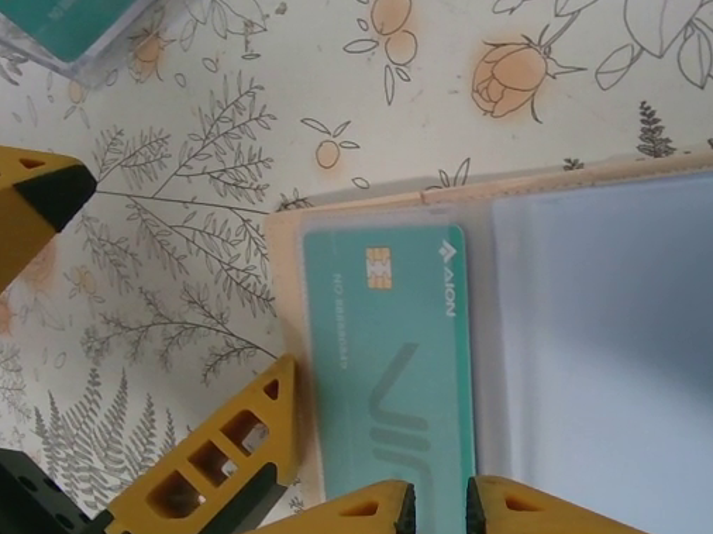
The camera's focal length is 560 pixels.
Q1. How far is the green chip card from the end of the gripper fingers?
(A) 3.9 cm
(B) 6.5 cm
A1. B

